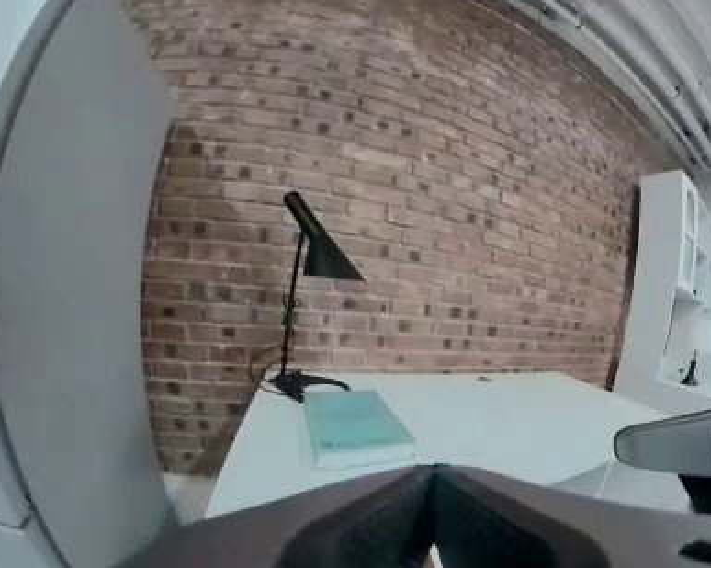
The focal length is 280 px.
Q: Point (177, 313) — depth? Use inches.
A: 30.8in
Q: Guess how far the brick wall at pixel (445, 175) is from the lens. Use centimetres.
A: 91.4cm
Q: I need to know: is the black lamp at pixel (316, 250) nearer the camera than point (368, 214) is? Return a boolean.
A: True
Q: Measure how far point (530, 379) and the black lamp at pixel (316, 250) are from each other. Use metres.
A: 0.893m
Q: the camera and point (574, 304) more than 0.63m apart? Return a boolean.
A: True
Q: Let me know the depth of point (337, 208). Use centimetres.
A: 85.7cm
